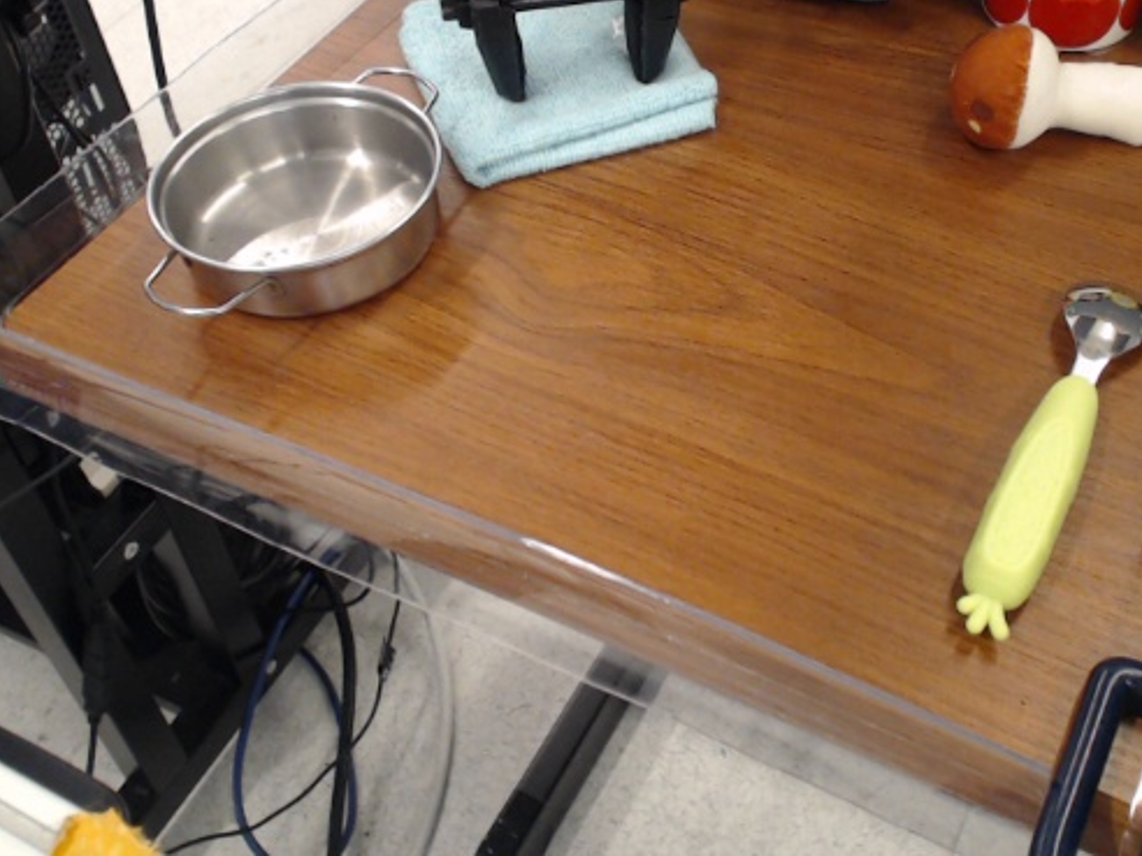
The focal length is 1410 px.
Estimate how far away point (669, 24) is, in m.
0.544
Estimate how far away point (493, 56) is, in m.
0.535
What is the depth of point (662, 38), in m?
0.549
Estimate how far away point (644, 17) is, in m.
0.540
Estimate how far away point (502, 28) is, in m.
0.526
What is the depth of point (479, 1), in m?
0.516
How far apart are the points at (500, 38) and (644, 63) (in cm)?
6.0
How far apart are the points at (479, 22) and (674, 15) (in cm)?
7.4
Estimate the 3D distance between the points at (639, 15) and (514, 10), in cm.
5.3
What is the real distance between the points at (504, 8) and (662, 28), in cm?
6.2
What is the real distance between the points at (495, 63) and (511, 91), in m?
0.017
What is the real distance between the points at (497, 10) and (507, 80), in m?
0.035
